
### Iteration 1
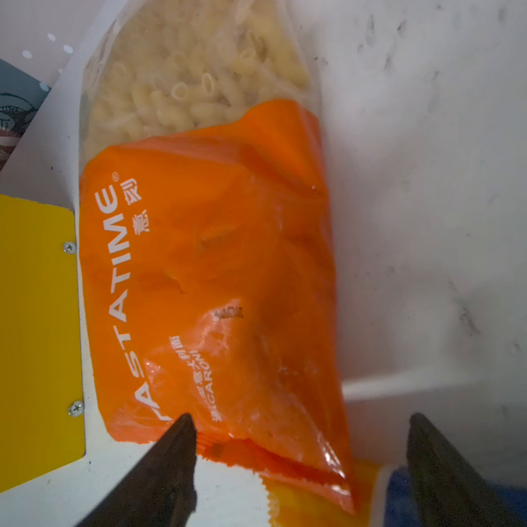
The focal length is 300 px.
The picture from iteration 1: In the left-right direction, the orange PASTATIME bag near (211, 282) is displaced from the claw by 3.7 centimeters to the left.

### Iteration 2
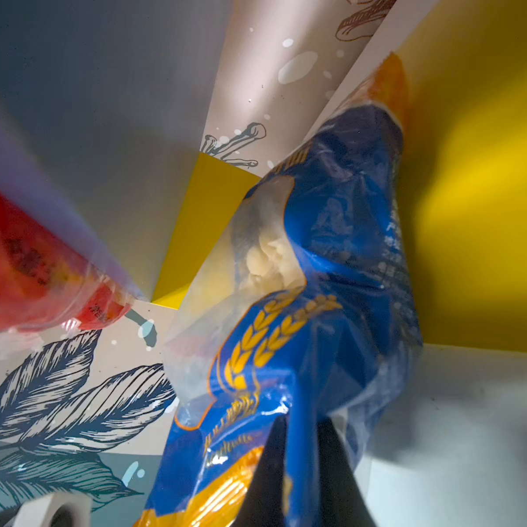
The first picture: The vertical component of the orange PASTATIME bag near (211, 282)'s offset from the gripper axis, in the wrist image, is 2.4 centimeters up.
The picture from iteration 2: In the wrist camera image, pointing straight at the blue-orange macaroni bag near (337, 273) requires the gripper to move up.
